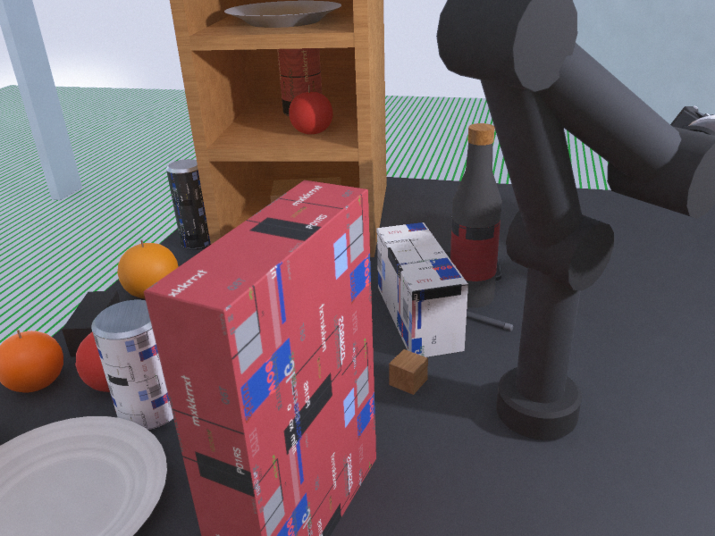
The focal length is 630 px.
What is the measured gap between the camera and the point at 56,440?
2.023 feet

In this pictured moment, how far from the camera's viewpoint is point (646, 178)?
0.472 m

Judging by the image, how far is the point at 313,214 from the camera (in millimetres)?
428

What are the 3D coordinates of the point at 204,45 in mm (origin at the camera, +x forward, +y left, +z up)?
(824, 200, 292)

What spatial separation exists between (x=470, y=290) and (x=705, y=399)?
28.7cm

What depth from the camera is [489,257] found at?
0.789 m

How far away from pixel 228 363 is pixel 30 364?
0.432 m

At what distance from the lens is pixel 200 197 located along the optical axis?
3.149ft

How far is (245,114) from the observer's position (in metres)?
1.045

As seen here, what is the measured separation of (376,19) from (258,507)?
73.4 cm

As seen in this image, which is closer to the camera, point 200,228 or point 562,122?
point 562,122

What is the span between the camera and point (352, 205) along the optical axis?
445 mm

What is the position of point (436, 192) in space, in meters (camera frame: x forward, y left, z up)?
(1.164, -0.146, 0.140)

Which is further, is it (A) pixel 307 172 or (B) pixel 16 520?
(A) pixel 307 172

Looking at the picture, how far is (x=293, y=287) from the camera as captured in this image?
1.276 ft

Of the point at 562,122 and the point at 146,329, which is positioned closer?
the point at 562,122

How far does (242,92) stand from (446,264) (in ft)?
1.738
